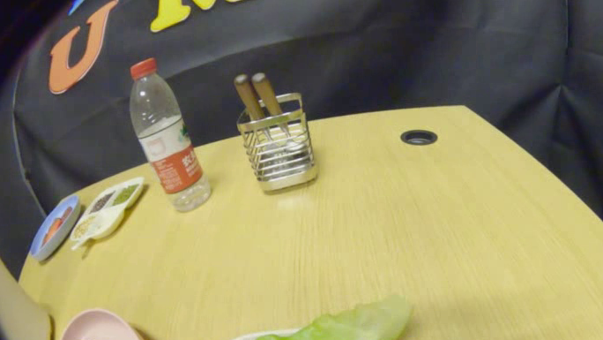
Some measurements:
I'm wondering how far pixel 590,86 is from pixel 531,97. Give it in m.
0.187 m or so.
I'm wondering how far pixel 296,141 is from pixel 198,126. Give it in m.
0.475 m or so.
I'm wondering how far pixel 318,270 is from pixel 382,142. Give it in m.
0.287 m or so.
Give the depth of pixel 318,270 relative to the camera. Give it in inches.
Approximately 9.0 in.
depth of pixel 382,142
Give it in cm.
Approximately 44.5 cm.
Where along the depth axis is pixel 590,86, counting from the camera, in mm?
393 mm, roughly.
